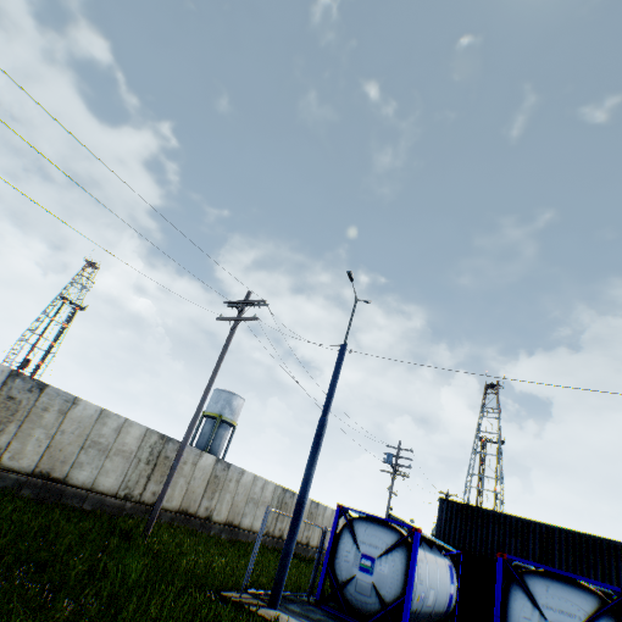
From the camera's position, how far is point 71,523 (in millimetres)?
10597

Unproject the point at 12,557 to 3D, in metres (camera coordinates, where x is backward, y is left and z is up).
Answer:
(-7.14, 5.49, -4.54)

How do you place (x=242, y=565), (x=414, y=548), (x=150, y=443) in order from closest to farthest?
(x=414, y=548)
(x=242, y=565)
(x=150, y=443)

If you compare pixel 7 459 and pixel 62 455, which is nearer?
pixel 7 459

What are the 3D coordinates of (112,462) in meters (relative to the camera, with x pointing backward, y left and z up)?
(-16.07, 8.21, -6.27)

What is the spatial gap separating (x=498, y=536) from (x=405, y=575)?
47.9 ft

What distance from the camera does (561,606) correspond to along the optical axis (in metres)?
10.1

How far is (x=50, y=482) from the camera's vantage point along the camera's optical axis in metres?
14.1

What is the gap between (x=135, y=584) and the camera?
783 cm

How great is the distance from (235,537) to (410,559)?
13189 millimetres

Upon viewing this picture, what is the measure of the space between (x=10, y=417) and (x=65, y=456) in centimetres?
255

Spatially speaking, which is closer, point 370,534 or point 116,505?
point 370,534

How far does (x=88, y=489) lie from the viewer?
15238 mm

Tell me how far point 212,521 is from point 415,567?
1246cm

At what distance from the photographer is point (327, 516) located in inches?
1204

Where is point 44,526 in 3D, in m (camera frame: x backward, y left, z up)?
(-9.55, 6.56, -5.29)

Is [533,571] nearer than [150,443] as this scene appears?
Yes

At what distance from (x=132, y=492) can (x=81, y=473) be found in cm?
263

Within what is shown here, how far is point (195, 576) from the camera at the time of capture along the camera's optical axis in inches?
393

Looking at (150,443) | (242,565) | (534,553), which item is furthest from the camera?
(534,553)

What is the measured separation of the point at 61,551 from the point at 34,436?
7.08 metres

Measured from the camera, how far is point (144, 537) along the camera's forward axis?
1230 centimetres

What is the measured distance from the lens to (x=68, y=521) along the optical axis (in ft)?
35.8
